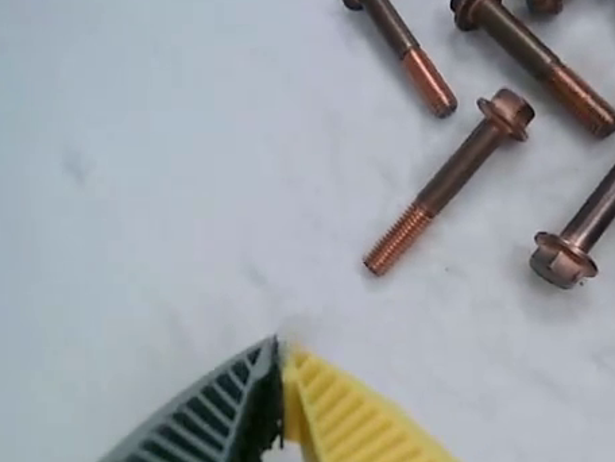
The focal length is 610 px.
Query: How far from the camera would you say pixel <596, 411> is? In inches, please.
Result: 6.6 inches
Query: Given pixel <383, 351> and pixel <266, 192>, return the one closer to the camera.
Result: pixel <383, 351>
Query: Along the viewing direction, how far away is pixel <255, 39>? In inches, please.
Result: 9.9 inches
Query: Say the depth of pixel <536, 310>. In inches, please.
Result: 7.1 inches
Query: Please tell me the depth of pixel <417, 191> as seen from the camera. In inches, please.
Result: 8.1 inches
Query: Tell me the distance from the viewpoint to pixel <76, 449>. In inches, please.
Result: 9.3 inches
